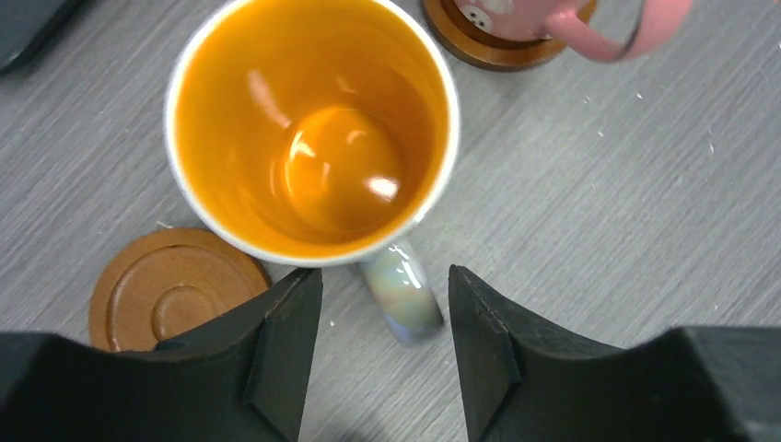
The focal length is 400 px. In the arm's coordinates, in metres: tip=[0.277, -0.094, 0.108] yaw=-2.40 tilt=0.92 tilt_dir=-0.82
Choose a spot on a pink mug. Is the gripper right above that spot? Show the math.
Pink mug: at (518, 20)
Where the gripper would land: (387, 260)
Error right in the image ≈ 0.069 m
Error up in the image ≈ 0.126 m
Image right, in the arm's axes = (cos(yaw), sin(yaw)) = (cos(-2.40), sin(-2.40)) = (-0.737, -0.675)
Image up, in the arm's axes = (-sin(yaw), cos(yaw)) = (0.675, -0.737)
Move = error right · image right + error up · image up = 0.069 · (-0.737, -0.675) + 0.126 · (0.675, -0.737) = (0.034, -0.139) m
New position = tip + move = (0.277, -0.094) + (0.034, -0.139) = (0.311, -0.233) m
Length of the move = √(0.034² + (-0.139)²) = 0.143 m
Lined up (within 0.02 m)? 0.143 ≥ 0.02, so no
